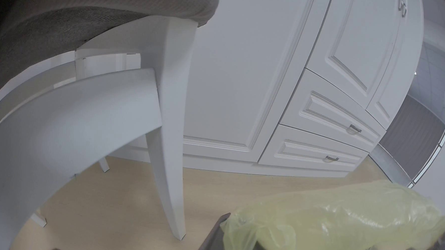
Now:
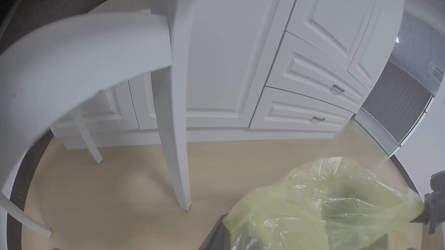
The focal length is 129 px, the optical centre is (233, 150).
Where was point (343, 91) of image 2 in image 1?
[360, 131]
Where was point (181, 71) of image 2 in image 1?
[175, 128]
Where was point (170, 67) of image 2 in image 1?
[159, 127]
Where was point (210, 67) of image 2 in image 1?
[224, 100]
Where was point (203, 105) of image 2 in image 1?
[213, 136]
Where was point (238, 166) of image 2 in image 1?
[241, 201]
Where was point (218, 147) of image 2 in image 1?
[224, 178]
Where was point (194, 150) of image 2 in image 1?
[199, 177]
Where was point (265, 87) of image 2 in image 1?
[279, 124]
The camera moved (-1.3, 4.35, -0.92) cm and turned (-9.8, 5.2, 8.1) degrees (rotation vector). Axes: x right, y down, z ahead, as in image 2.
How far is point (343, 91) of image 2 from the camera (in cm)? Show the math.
In image 1: (360, 131)
Lens distortion: too large to triangulate
Depth by eye ≈ 47.9 cm
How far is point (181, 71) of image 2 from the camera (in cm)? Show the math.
In image 1: (175, 128)
Lens distortion: too large to triangulate
Depth by eye ≈ 9.8 cm
